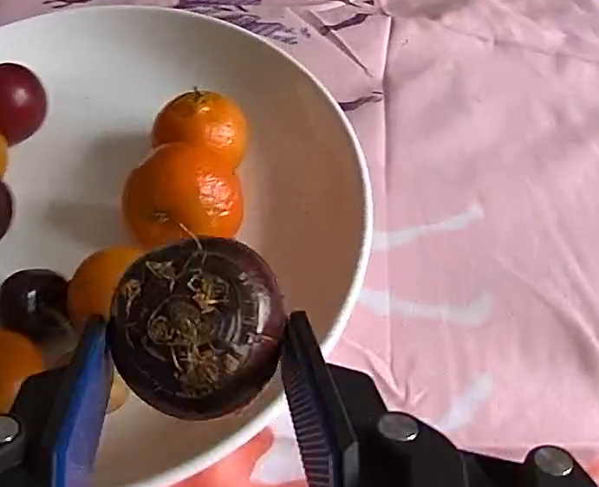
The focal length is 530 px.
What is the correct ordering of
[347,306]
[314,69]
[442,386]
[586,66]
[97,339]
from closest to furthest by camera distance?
[97,339], [347,306], [442,386], [314,69], [586,66]

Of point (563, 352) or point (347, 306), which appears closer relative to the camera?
point (347, 306)

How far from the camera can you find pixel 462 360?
19.8 cm

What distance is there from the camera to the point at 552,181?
0.254 metres

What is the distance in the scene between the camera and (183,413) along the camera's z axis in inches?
4.25

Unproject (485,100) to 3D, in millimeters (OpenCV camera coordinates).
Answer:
(109, -78, 285)

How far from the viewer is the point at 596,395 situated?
0.189m

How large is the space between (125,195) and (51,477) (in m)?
0.138

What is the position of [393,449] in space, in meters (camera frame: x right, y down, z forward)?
(0.015, 0.031, 0.075)

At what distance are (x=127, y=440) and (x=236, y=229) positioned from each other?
8.3cm

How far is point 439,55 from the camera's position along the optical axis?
302 mm

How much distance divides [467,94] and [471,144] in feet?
0.129

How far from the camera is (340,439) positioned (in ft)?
0.255

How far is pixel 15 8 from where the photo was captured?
12.07 inches

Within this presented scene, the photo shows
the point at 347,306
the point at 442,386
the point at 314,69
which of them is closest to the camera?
the point at 347,306

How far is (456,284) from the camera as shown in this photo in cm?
21.7

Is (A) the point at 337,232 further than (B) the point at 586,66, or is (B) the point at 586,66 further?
(B) the point at 586,66

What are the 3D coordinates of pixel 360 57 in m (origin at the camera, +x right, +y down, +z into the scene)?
(0.038, -0.106, 0.296)

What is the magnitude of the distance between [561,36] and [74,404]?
0.381 meters

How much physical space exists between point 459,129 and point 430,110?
0.064 feet

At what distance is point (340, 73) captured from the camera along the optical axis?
0.946ft

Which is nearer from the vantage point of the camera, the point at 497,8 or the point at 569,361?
the point at 569,361

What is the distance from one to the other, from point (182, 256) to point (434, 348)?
0.123m
